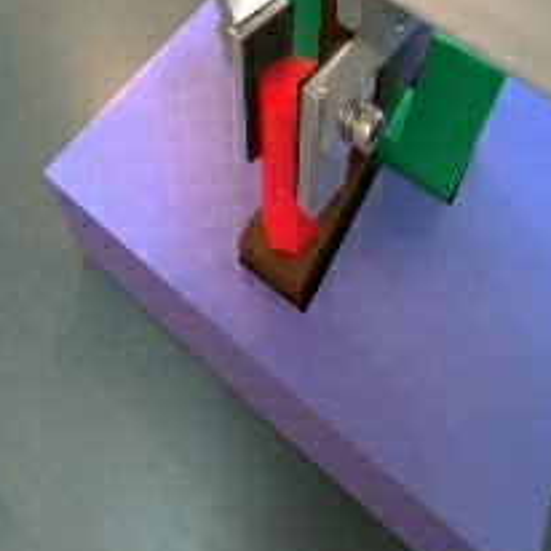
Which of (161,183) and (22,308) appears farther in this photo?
(22,308)

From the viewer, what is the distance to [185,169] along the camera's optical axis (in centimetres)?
19.6

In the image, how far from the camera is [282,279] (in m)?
0.168

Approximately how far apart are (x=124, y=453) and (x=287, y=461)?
7.7 cm

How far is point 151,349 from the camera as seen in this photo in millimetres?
219

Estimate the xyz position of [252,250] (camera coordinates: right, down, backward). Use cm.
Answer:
(-0.9, -0.8, -17.0)

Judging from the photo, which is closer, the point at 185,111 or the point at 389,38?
the point at 389,38

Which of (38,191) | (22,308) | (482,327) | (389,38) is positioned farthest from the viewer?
(38,191)

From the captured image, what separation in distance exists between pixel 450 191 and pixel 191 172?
120 millimetres

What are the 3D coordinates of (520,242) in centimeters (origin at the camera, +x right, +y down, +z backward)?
(11.0, -1.1, -18.8)

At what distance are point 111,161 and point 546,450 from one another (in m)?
0.202

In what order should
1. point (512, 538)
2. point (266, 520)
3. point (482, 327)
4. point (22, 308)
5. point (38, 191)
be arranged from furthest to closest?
1. point (38, 191)
2. point (22, 308)
3. point (266, 520)
4. point (482, 327)
5. point (512, 538)

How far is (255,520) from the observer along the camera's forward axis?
0.626ft

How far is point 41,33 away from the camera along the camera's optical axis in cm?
30.9

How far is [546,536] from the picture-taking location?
0.194 m

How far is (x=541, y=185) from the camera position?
20.0cm

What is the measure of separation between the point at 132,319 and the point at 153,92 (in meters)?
0.092

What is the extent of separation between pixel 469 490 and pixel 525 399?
0.037m

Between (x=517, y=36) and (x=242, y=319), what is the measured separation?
12.4cm

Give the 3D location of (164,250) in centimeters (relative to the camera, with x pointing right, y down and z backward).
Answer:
(-4.8, -0.8, -17.9)

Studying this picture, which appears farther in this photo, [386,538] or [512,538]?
[386,538]

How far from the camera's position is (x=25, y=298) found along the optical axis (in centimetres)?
22.7

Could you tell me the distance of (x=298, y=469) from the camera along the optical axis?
0.200 metres
